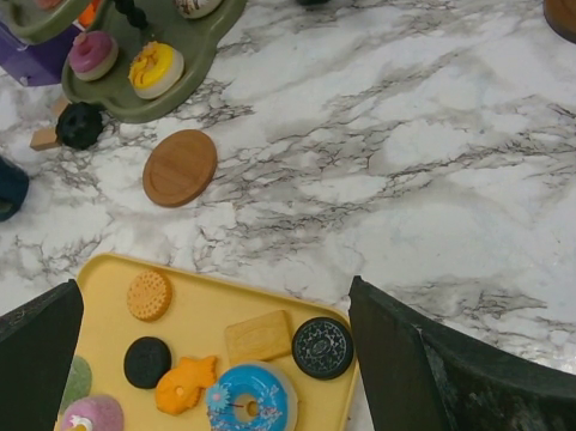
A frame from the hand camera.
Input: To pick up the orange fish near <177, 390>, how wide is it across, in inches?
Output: 1.2 inches.
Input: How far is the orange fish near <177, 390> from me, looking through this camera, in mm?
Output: 389 millimetres.
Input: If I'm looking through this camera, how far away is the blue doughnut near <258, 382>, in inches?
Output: 13.5 inches.
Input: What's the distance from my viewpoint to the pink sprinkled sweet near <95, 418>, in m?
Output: 0.400 metres.
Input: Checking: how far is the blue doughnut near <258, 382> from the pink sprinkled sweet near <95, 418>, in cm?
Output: 15.6 centimetres.
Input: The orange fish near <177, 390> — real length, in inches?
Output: 2.5 inches.
